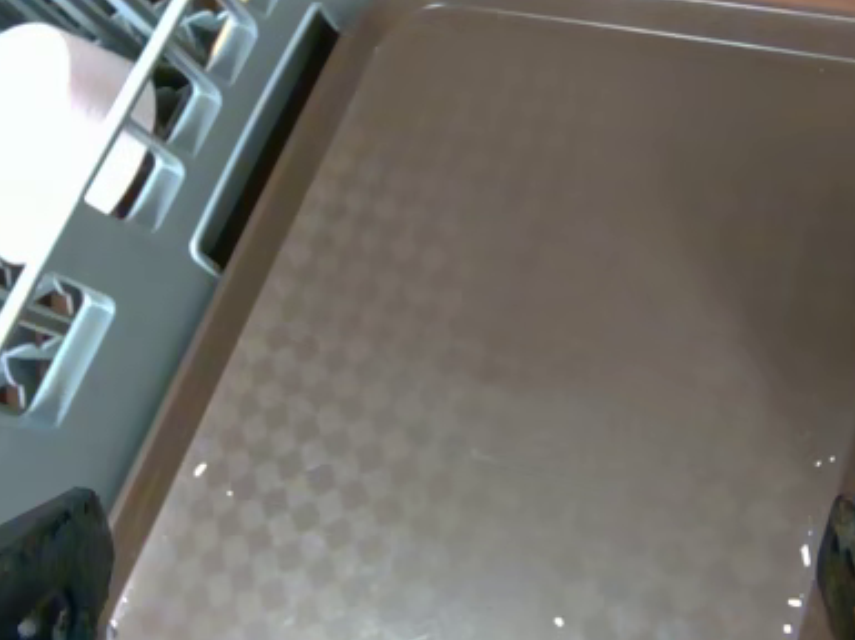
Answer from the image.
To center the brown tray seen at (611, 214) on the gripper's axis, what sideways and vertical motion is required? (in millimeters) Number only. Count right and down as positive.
[68, 31]
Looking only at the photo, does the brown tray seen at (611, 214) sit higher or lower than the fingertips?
higher
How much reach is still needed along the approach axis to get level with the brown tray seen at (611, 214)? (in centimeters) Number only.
23.6
